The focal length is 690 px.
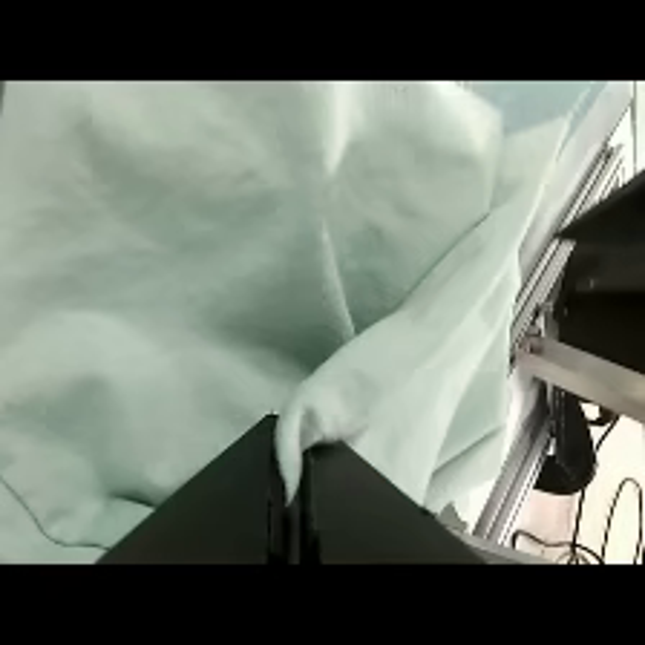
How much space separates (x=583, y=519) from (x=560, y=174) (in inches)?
14.02

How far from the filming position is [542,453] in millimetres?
575

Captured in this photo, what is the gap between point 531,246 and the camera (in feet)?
1.72

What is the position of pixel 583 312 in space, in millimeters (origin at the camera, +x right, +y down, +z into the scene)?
(222, -17, 543)

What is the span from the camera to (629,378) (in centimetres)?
47.6

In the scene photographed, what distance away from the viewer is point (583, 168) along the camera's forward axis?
59.9 centimetres

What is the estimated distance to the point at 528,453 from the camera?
55.8cm

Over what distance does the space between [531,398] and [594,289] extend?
0.10 meters

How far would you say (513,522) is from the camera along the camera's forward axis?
0.55 m

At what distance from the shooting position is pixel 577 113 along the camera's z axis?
0.57m

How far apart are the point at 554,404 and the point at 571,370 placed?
0.264 feet

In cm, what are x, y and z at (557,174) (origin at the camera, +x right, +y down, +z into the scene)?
(20.3, -12.7, 54.8)

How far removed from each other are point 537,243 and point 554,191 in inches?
1.95

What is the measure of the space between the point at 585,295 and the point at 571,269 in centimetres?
2.5

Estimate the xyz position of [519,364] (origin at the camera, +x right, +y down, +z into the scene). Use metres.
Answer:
(0.162, 0.023, 0.513)

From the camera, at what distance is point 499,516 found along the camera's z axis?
0.53 meters

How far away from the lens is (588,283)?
547mm

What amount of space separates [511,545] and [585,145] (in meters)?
0.34
